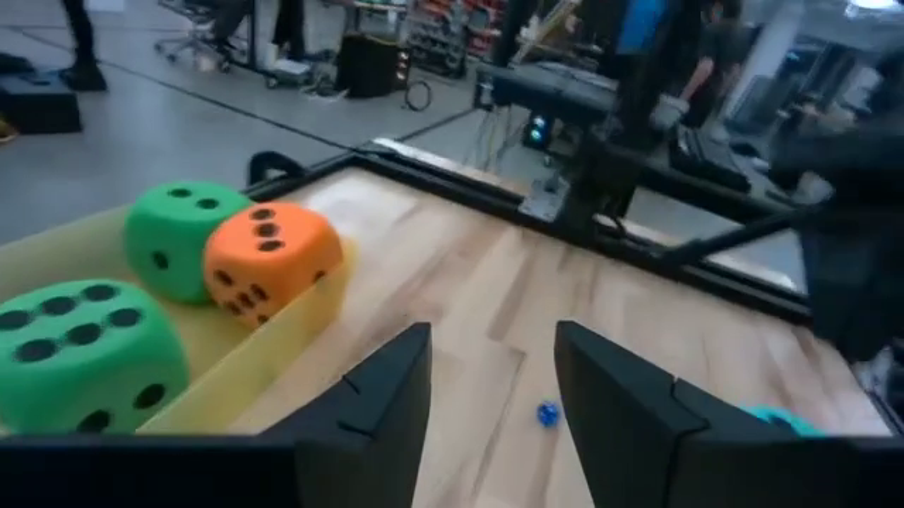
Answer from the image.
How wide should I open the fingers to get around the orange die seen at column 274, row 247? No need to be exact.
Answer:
104 mm
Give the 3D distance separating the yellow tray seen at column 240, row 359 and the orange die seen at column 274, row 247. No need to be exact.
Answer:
92 mm
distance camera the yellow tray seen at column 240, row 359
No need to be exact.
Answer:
281 mm
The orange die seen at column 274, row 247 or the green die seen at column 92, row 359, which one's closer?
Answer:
The green die
